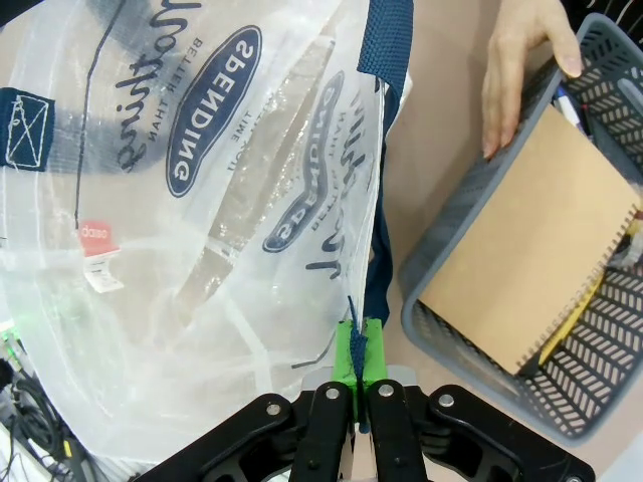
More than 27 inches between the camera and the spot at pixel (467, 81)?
no
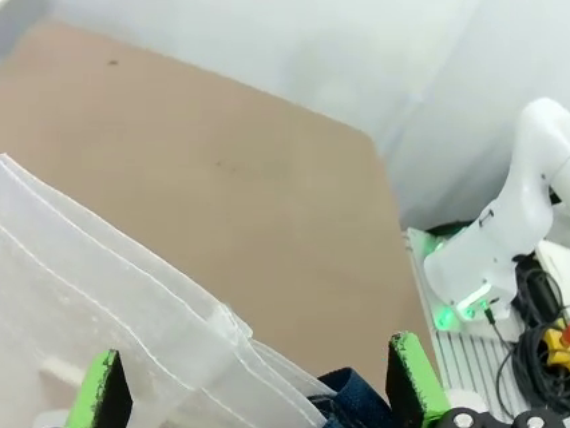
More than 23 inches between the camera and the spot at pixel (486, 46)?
yes
